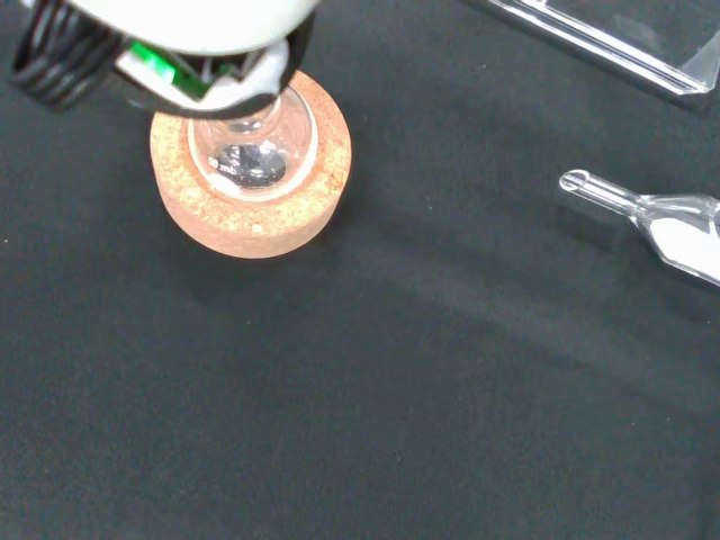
Q1. What depth does the camera see the surface at <374, 105> at? I need it in inches. No need to be exact.
A1. 13 inches

Q2. Depth estimate for the surface at <37, 168>, please. I need it in inches. No need to be exact.
A2. 11 inches

Q3. What's the distance from my viewpoint to the surface at <506, 336>? I need it in inches. No need to be exact.
A3. 12 inches

Q4. Estimate the camera's range to the surface at <245, 203>. I need it in inches. No need to be exact.
A4. 10 inches

Q5. Not the pixel distance, the real one: how far is the surface at <519, 471> from the surface at <245, 203>? I need it in inches. No need to be exact.
A5. 6 inches

Q6. Give me the range from the camera to the surface at <349, 300>. I need it in inches. No need to be exact.
A6. 12 inches

